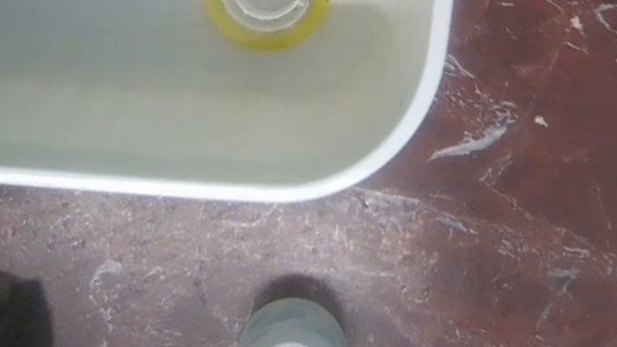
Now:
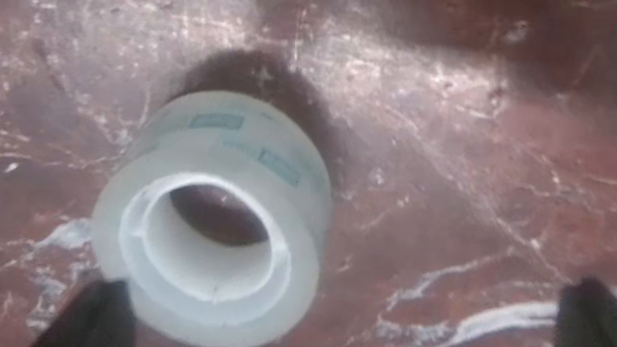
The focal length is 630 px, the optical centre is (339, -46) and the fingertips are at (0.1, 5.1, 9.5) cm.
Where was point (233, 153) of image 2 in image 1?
[304, 330]
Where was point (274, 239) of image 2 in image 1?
out of view
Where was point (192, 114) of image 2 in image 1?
[279, 311]
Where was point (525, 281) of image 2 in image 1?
out of view
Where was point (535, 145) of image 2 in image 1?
[446, 315]
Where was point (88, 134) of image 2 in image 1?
[215, 328]
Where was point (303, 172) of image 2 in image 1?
[336, 338]
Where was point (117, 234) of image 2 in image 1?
out of view
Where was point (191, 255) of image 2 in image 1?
out of view
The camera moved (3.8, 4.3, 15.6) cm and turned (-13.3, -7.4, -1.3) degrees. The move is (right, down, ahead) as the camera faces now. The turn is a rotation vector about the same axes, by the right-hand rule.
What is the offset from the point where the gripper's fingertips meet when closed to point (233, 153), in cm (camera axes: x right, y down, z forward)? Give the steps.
Match in image 1: (304, 330)
Lens distortion: small
Without the rotation = (304, 330) rotated by (13.3, 7.4, 1.3) degrees = (379, 153)
Disparity in x = 379 - 233 = 146 px
Pixels from centre = 379 - 339 = 40 px
Depth = (focal length · move right - pixels from centre · move ahead) / disparity = (630 · 3.8 - 40 · 15.6) / 146 = (2394 - 624) / 146 = 1770 / 146 = 12.1 cm
Right of the camera ≈ -2.0 cm
Down from the camera ≈ 3.6 cm
From the fingertips = (right, down, depth) - fingertips = (-2.0, 3.6, 12.1) - (0.1, 5.1, 9.5) = (-2.1, -1.5, 2.6) cm
Would the fingertips close on that exact spot? no
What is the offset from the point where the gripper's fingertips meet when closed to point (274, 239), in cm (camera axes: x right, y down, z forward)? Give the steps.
Match in image 1: out of view, so can't triangulate
Depth ≈ 12.4 cm
Right of the camera ≈ -1.3 cm
Down from the camera ≈ 5.2 cm
From the fingertips = (right, down, depth) - fingertips = (-1.3, 5.2, 12.4) - (0.1, 5.1, 9.5) = (-1.4, 0.1, 2.9) cm
Would the fingertips close on that exact spot? no
